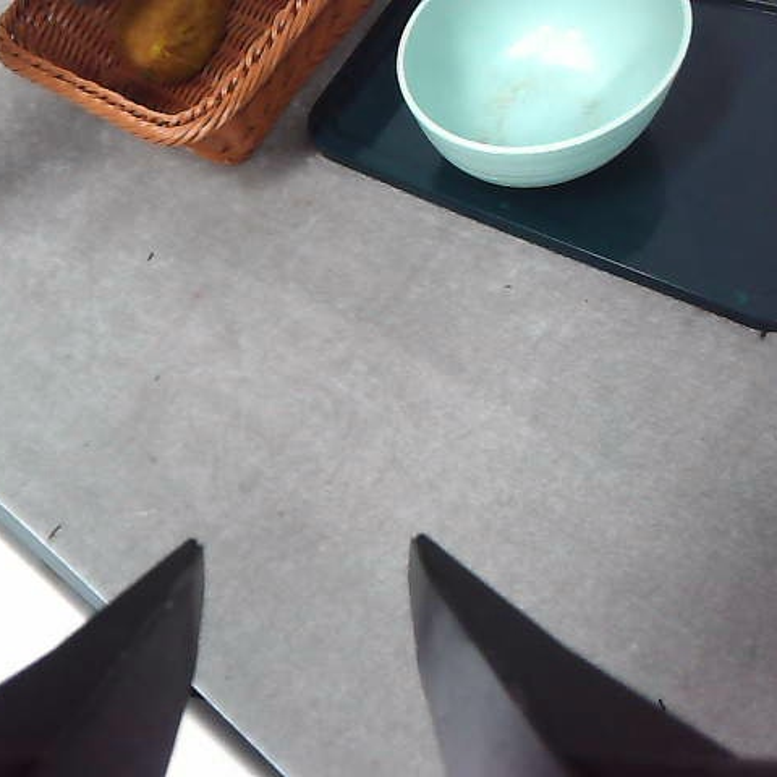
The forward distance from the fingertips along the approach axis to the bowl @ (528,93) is 29.1 centimeters.
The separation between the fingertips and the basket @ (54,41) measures 43.9 centimeters.
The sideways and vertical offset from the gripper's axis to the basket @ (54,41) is 15.4 centimeters left and 10.7 centimeters up.
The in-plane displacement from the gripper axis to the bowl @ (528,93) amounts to 11.3 centimeters right and 7.6 centimeters up.
